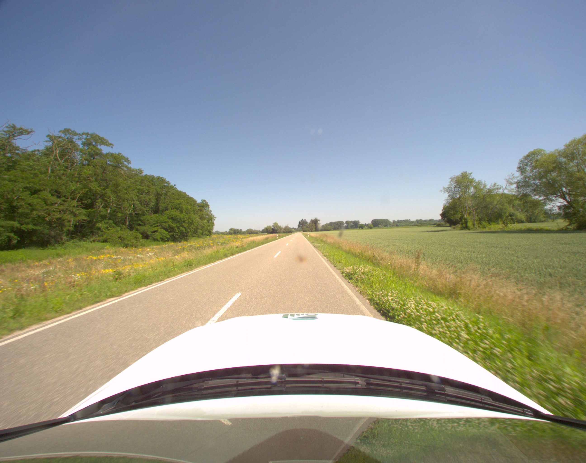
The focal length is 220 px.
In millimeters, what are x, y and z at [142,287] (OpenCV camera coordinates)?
(-4713, 1706, 6661)

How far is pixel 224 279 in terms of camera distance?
286 inches

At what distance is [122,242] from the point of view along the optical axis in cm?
4254

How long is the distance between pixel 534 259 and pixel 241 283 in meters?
15.0

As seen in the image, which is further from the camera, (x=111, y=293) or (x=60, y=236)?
(x=60, y=236)

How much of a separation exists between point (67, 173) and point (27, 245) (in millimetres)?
11604

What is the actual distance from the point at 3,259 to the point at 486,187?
102442 mm

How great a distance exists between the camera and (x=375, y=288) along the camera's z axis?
17.7 ft

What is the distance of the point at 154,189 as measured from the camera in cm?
5635

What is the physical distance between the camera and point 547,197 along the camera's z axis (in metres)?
34.7

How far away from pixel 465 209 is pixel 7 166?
9514cm

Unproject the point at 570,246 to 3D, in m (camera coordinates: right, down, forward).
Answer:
(21.42, 1.22, 17.15)

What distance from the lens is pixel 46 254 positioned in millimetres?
25777

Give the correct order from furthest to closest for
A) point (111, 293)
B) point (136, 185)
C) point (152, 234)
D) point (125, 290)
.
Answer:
point (152, 234), point (136, 185), point (125, 290), point (111, 293)

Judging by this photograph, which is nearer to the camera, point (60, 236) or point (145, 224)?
point (60, 236)

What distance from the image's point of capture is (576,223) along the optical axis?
36441 mm

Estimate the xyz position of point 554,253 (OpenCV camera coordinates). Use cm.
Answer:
(1560, 141, 1327)

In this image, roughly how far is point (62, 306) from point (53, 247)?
127 feet

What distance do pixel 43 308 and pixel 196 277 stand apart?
12.3 feet

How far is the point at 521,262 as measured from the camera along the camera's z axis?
10065 millimetres

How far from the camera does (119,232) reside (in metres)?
37.7

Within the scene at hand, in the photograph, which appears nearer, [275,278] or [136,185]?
[275,278]

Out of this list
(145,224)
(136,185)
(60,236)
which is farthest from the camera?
(145,224)
